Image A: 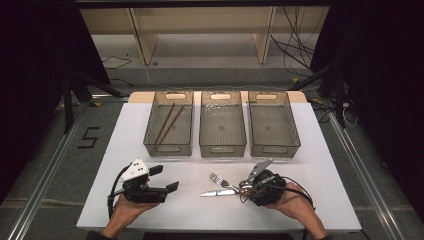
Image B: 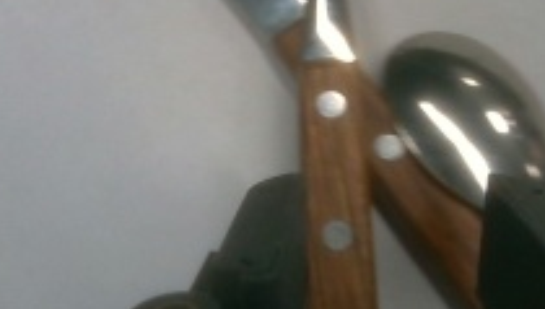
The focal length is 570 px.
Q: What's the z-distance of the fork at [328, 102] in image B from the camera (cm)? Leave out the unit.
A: 11.8
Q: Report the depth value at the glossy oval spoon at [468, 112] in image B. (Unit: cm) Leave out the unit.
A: 13.0
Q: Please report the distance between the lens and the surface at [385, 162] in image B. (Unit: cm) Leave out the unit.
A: 12.2
